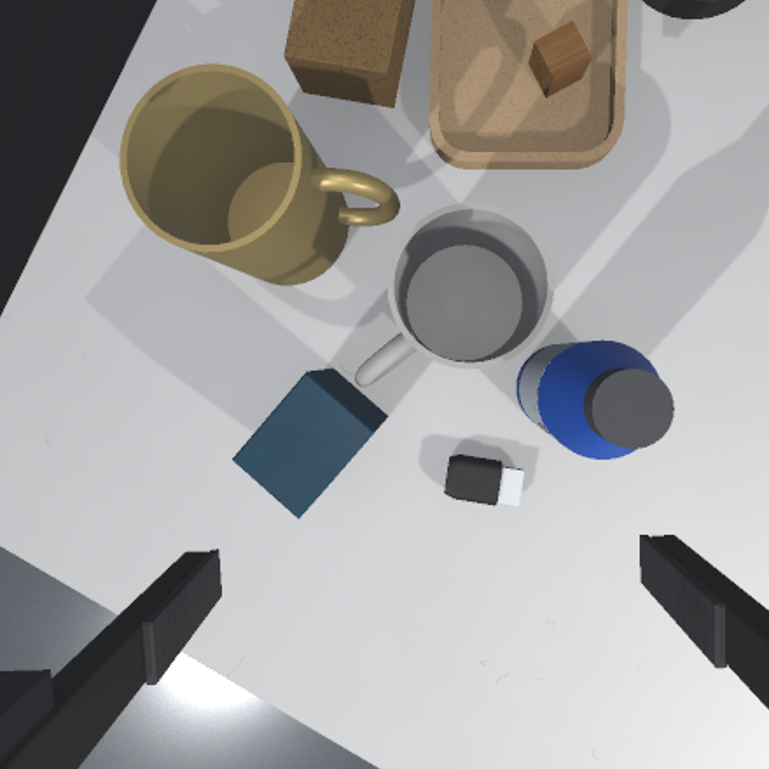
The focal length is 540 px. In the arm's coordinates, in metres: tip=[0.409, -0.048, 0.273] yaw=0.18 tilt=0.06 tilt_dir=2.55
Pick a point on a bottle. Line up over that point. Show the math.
Bottle: at (602, 401)
Where the gripper would land: (438, 443)
Error right in the picture: about 0.064 m
Error up in the picture: about 0.034 m
Picture right, in the arm's axes = (cos(yaw), sin(yaw)) = (cos(0.18), sin(0.18)) = (0.984, 0.179)
Picture up, in the arm's axes = (-sin(yaw), cos(yaw)) = (-0.179, 0.984)
Move = error right * picture right + error up * picture up = 0.064 * (0.984, 0.179) + 0.034 * (-0.179, 0.984) = (0.057, 0.045) m
Target = tip + move = (0.409, -0.048) + (0.057, 0.045) = (0.466, -0.003) m
Length of the move = sqrt(0.057^2 + 0.045^2) = 0.073 m
Lined up before moving (within 0.02 m)? 0.073 >= 0.02, so no
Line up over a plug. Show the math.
Plug: at (483, 481)
Where the gripper would land: (438, 443)
Error right in the picture: about 0.025 m
Error up in the picture: about -0.022 m
Picture right, in the arm's axes = (cos(yaw), sin(yaw)) = (cos(0.18), sin(0.18)) = (0.984, 0.179)
Picture up, in the arm's axes = (-sin(yaw), cos(yaw)) = (-0.179, 0.984)
Move = error right * picture right + error up * picture up = 0.025 * (0.984, 0.179) + (-0.022) * (-0.179, 0.984) = (0.029, -0.017) m
Target = tip + move = (0.409, -0.048) + (0.029, -0.017) = (0.438, -0.065) m
Length of the move = sqrt(0.029^2 + (-0.017)^2) = 0.034 m
Lined up before moving (within 0.02 m)? 0.034 >= 0.02, so no
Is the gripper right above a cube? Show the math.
Cube: at (560, 58)
Where the gripper would land: (438, 443)
Error right in the picture: about 0.077 m
Error up in the picture: about 0.215 m
Picture right, in the arm's axes = (cos(yaw), sin(yaw)) = (cos(0.18), sin(0.18)) = (0.984, 0.179)
Picture up, in the arm's axes = (-sin(yaw), cos(yaw)) = (-0.179, 0.984)
Move = error right * picture right + error up * picture up = 0.077 * (0.984, 0.179) + 0.215 * (-0.179, 0.984) = (0.037, 0.225) m
Target = tip + move = (0.409, -0.048) + (0.037, 0.225) = (0.446, 0.177) m
Length of the move = sqrt(0.037^2 + 0.225^2) = 0.228 m
Lined up (within 0.02 m)? 0.228 >= 0.02, so no
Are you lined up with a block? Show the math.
Block: at (310, 439)
Where the gripper would land: (438, 443)
Error right in the picture: about -0.063 m
Error up in the picture: about 0.015 m
Picture right, in the arm's axes = (cos(yaw), sin(yaw)) = (cos(0.18), sin(0.18)) = (0.984, 0.179)
Picture up, in the arm's axes = (-sin(yaw), cos(yaw)) = (-0.179, 0.984)
Move = error right * picture right + error up * picture up = -0.063 * (0.984, 0.179) + 0.015 * (-0.179, 0.984) = (-0.065, 0.003) m
Target = tip + move = (0.409, -0.048) + (-0.065, 0.003) = (0.344, -0.045) m
Length of the move = sqrt((-0.065)^2 + 0.003^2) = 0.065 m
Lined up (within 0.02 m)? 0.065 >= 0.02, so no
